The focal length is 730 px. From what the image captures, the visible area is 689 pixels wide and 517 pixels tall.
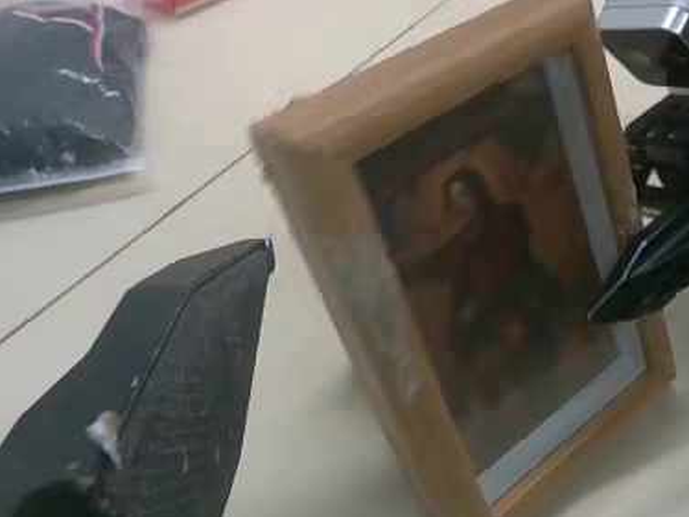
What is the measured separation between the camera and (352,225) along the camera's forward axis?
0.202 meters

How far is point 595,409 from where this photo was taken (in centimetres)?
26.8

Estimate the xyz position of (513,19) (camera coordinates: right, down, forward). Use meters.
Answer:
(0.050, -0.072, 0.210)

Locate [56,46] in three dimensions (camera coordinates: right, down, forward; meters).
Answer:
(-0.179, -0.134, 0.471)

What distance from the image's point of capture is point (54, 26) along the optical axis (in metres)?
0.492

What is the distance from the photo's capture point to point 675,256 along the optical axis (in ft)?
0.815

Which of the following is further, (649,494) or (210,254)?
(649,494)

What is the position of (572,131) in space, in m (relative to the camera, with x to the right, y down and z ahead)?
(0.074, -0.041, 0.227)

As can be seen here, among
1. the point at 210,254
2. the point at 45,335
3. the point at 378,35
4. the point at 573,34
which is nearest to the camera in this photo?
the point at 210,254

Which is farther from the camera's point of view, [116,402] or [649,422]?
[649,422]

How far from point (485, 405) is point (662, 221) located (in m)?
0.094

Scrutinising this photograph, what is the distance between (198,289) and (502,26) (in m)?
0.159

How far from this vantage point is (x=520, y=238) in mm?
233

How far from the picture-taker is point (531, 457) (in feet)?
0.843

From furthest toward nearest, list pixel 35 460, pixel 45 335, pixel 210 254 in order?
pixel 45 335, pixel 210 254, pixel 35 460

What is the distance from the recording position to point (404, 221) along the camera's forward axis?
210 mm

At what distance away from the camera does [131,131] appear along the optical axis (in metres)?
0.442

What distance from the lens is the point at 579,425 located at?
266 mm

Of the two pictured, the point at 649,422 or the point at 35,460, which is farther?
the point at 649,422

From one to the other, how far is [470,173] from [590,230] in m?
0.057

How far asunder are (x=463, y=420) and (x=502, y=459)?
0.083 feet

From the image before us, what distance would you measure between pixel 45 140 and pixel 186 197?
0.089 meters

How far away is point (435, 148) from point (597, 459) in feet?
0.485
